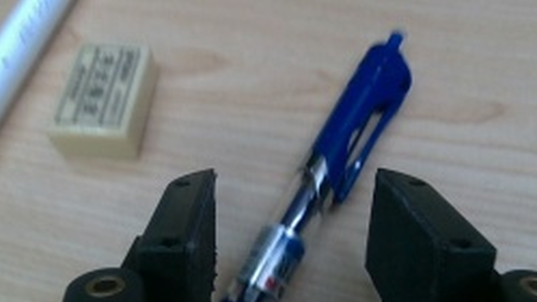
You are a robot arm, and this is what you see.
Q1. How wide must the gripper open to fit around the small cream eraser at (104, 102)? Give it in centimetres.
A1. 2.4 cm

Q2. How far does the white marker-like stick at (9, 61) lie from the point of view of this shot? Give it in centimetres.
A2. 13.8 cm

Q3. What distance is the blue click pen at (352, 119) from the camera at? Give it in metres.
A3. 0.124 m

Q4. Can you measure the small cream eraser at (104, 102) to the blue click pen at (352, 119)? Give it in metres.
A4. 0.066 m

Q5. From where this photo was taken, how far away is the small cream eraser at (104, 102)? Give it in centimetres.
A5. 12.6 cm

